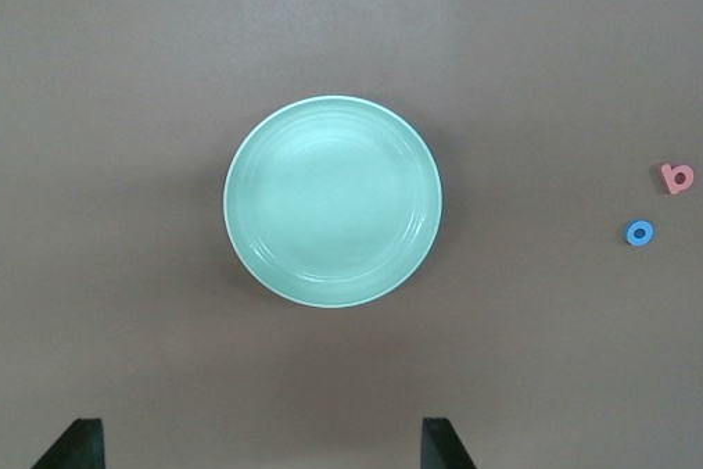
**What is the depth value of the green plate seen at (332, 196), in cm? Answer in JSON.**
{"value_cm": 50.8}

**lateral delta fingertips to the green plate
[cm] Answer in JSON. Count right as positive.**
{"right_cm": 4.2}

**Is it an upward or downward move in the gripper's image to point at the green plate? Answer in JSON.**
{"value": "up"}

